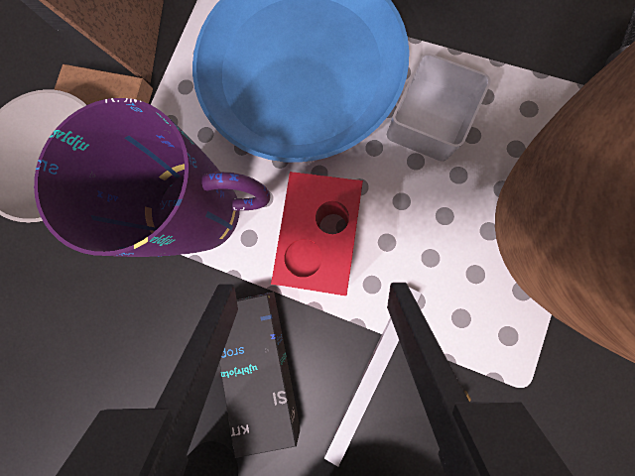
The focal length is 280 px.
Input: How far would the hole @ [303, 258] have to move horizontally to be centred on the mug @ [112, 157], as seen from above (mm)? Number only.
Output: 109
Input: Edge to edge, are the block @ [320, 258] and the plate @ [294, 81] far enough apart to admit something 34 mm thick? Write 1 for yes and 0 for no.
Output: 0
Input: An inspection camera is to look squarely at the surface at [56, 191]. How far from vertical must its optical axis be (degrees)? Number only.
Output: 89
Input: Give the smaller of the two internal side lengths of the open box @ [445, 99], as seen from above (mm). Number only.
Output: 55
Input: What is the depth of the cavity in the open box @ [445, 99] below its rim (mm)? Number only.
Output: 27
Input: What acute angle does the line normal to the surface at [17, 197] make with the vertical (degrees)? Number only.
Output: 57
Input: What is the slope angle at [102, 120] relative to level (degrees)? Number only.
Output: 89
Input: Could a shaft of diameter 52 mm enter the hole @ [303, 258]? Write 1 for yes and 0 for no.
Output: 0
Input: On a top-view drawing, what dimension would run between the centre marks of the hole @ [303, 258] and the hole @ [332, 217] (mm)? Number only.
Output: 35
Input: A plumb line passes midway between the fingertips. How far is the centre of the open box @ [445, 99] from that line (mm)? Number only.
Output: 175
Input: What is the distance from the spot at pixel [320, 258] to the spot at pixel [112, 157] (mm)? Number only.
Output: 161
